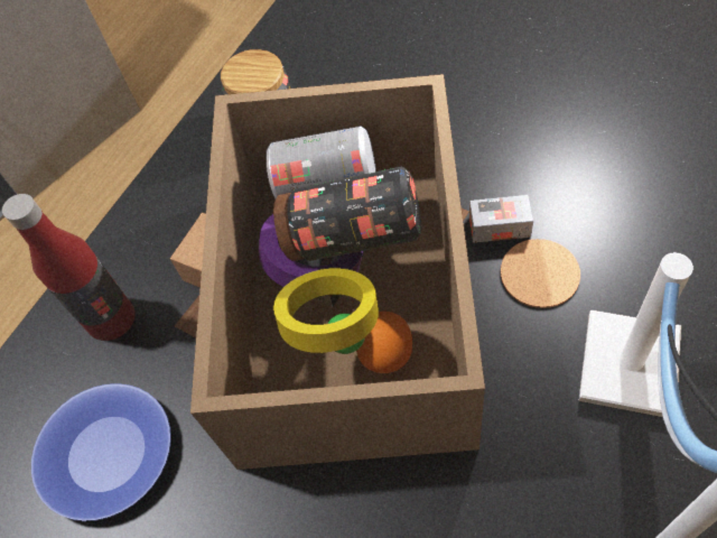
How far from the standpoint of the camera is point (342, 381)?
0.867m

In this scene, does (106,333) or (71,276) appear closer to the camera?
(71,276)

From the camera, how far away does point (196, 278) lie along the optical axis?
0.931 metres

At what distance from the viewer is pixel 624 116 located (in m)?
1.026

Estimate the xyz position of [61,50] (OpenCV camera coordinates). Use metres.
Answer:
(-0.728, -0.534, 1.923)

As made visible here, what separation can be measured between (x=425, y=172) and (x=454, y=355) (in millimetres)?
258

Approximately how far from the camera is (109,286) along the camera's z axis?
874 mm

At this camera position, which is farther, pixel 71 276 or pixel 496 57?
pixel 496 57

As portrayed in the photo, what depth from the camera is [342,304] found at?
91.8 centimetres

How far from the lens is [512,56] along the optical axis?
3.619 ft

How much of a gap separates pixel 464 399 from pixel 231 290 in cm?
28.1

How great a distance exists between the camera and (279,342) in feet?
2.955

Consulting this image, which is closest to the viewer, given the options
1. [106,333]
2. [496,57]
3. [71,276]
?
[71,276]

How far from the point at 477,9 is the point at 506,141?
10.35 inches

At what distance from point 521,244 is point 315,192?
0.950 ft

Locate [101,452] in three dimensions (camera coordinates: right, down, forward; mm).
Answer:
(-280, 200, 853)

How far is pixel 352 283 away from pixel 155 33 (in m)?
1.881

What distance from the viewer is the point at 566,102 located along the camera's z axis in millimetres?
1048

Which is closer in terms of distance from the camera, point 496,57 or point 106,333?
point 106,333

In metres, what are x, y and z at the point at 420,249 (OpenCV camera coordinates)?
(0.077, -0.024, 0.946)

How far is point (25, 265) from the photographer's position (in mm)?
1991

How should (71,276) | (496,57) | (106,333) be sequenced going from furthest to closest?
(496,57), (106,333), (71,276)

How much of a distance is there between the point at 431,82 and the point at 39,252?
452 mm
